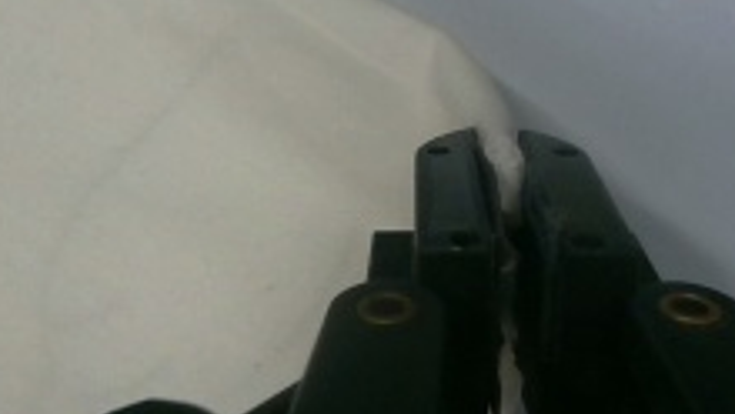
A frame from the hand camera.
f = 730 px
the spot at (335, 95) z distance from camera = 13.8 centimeters
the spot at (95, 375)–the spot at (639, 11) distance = 12.3 centimeters
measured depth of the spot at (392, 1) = 15.3 centimeters
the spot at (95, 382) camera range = 11.2 centimeters
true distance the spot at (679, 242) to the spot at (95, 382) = 10.1 centimeters
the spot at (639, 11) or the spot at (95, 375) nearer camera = The spot at (95, 375)
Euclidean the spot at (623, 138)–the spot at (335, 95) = 5.6 centimeters
